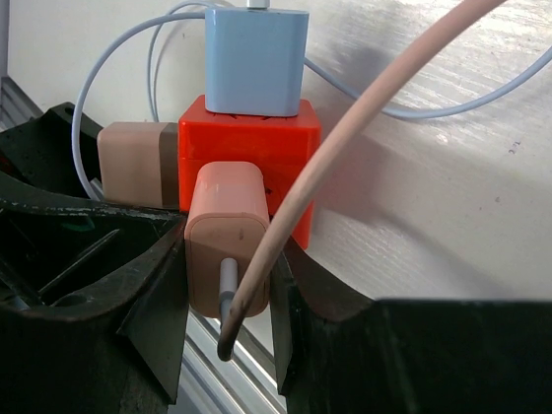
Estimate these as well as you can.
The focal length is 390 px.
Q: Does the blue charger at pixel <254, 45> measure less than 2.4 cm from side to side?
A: nope
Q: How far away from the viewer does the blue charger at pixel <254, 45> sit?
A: 15.5 cm
